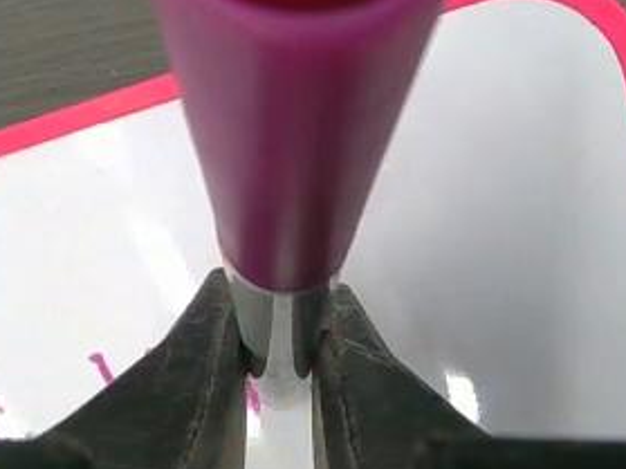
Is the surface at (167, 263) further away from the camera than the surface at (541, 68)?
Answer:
Yes
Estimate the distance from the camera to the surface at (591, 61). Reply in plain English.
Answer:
Looking through the camera, the surface at (591, 61) is about 6.2 inches away.
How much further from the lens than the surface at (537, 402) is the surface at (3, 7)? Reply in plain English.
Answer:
The difference in camera distance, the surface at (3, 7) minus the surface at (537, 402), is 12.1 inches.
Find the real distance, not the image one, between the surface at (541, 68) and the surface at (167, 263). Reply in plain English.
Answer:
The direct distance between the surface at (541, 68) and the surface at (167, 263) works out to 3.7 inches.
